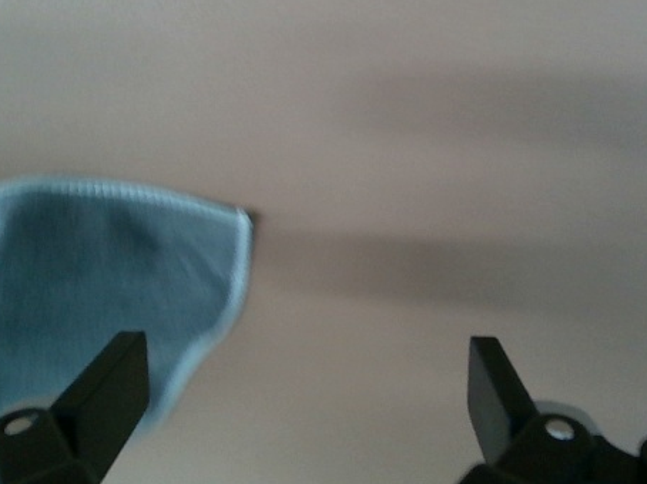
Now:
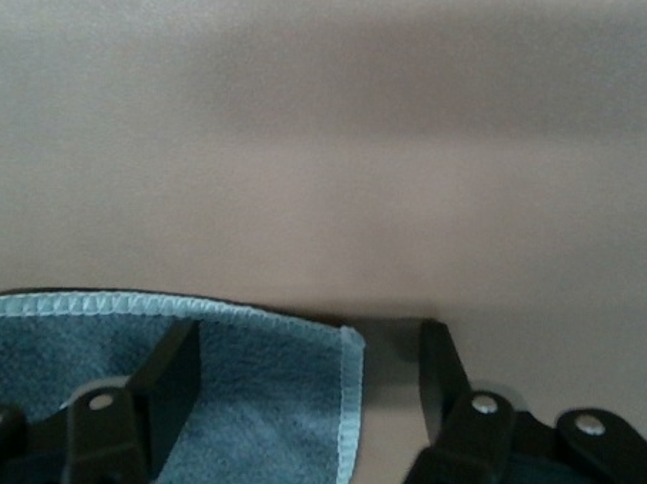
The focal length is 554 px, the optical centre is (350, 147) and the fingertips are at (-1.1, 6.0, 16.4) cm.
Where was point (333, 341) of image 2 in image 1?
[232, 220]
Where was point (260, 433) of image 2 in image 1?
[187, 270]
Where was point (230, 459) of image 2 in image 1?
[168, 282]
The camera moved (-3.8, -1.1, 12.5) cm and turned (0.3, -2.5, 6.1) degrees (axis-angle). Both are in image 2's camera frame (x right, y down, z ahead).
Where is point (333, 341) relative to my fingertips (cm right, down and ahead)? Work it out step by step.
Same point in image 1: (232, 220)
Lens distortion: small
Without the rotation = (232, 220) rotated by (-0.3, 2.5, -6.1) degrees = (265, 233)
Shift in y = 233 - 341 = -108 px
Pixels from centre = 233 - 147 = 86 px
Depth = (focal length × move down - pixels from centre × move ahead) / shift = (554 × (-1.1) - 86 × 12.5) / (-108) = (-609.4 - 1075) / (-108) = -1684.4 / (-108) = 15.6 cm
Right of the camera = (x - centre x) × depth / focal length = (333 - 350) × 15.6 / 554 = -0.5 cm
Down from the camera = (y - centre y) × depth / focal length = (341 - 147) × 15.6 / 554 = 5.5 cm
Offset = (right, down, depth) - fingertips = (-0.5, 5.5, 15.6) - (-1.1, 6.0, 16.4) = (0.6, -0.5, -0.8) cm
Between the fingers? yes
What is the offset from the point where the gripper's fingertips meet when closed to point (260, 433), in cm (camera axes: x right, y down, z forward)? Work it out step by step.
Same point in image 1: (187, 270)
Lens distortion: small
Without the rotation = (187, 270) rotated by (-0.3, 2.5, -6.1) degrees = (227, 287)
Shift in y = 287 - 433 = -146 px
Pixels from centre = 287 - 147 = 140 px
Depth = (focal length × move down - pixels from centre × move ahead) / shift = (554 × (-1.1) - 140 × 12.5) / (-146) = (-609.4 - 1750) / (-146) = -2359.4 / (-146) = 16.2 cm
Right of the camera ≈ -2.7 cm
Down from the camera ≈ 8.5 cm
Offset = (right, down, depth) - fingertips = (-2.7, 8.5, 16.2) - (-1.1, 6.0, 16.4) = (-1.6, 2.5, -0.2) cm
Between the fingers? no
